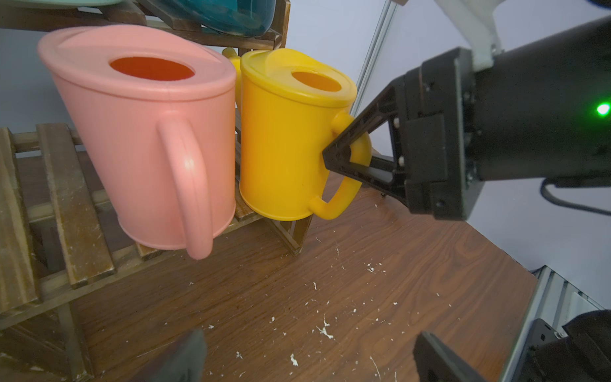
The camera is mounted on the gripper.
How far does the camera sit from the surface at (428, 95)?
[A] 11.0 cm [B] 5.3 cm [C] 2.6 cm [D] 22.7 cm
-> [A] 11.0 cm
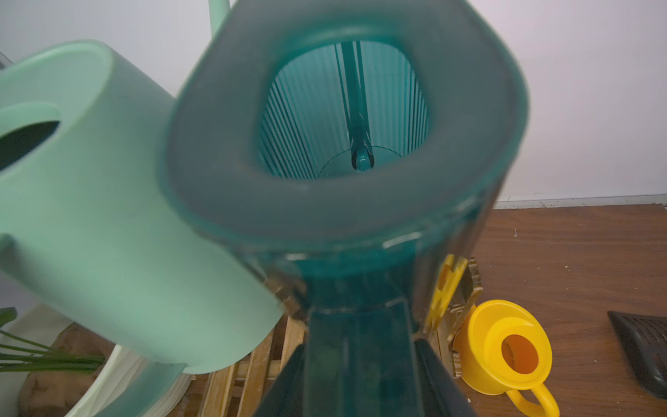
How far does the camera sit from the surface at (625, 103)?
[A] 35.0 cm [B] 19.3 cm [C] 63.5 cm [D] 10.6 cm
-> [A] 35.0 cm
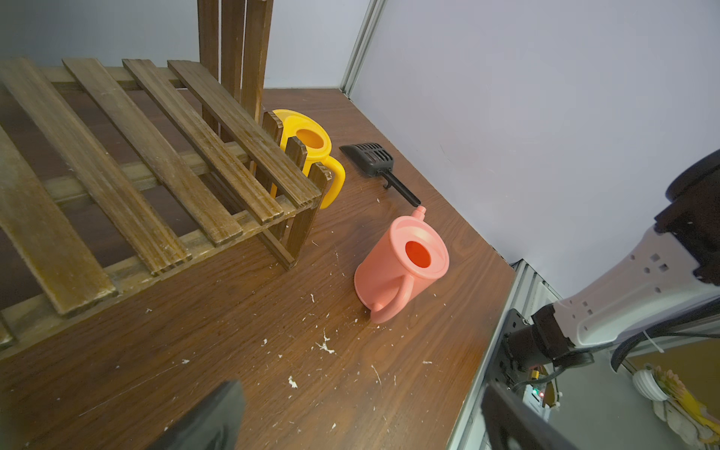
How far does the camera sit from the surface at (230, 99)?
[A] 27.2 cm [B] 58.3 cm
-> [A] 27.2 cm
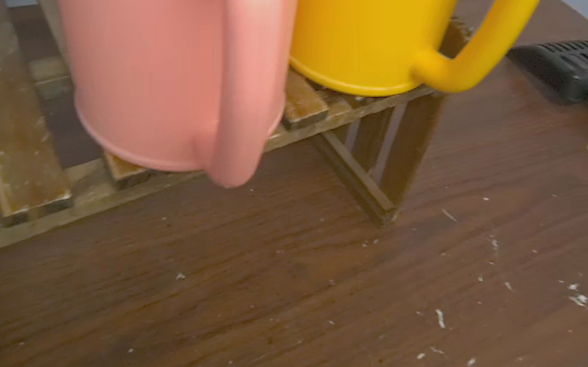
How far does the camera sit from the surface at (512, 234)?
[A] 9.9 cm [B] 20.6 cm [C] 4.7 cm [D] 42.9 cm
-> [D] 42.9 cm
